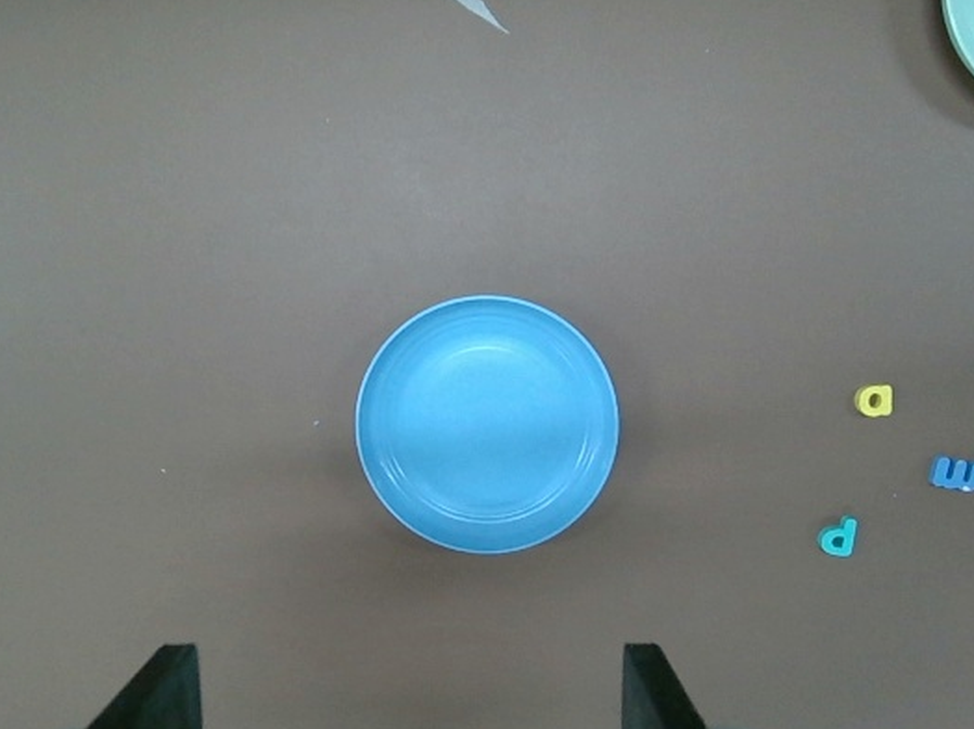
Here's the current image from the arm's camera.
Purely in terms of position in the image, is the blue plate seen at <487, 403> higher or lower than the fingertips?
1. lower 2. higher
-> 2
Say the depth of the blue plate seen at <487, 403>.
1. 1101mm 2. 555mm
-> 2
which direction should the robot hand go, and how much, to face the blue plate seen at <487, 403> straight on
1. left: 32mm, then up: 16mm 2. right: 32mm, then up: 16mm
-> 2
